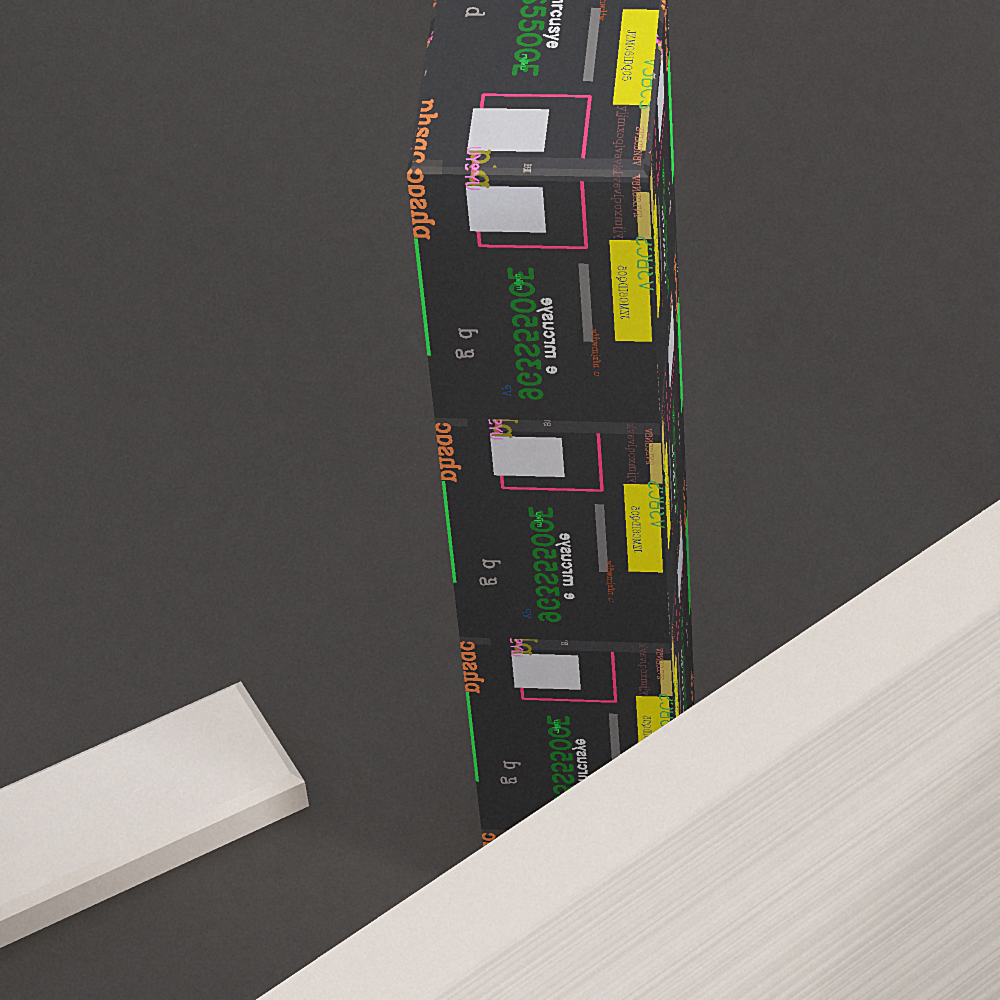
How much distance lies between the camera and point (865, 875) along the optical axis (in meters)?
0.49

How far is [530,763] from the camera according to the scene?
680 millimetres

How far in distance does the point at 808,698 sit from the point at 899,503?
12.66 inches

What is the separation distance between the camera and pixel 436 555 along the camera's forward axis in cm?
77.4

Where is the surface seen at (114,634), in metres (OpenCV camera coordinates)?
(-0.081, 0.028, 0.765)

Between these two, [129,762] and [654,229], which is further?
[129,762]

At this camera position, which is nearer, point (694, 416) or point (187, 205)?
point (694, 416)

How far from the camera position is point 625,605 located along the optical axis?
64.3cm

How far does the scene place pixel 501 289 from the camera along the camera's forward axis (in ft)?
1.92

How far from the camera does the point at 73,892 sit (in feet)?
2.33

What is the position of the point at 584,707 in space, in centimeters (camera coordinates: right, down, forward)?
(1.6, 3.8, 66.6)

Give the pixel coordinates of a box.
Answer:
(555, 381)

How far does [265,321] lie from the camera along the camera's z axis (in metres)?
0.82

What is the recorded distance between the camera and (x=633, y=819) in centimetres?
44.7

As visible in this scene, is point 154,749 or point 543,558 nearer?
point 543,558

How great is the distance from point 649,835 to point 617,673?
0.696 feet

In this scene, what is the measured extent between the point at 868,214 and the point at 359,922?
0.734ft

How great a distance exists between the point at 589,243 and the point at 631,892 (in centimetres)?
15.5
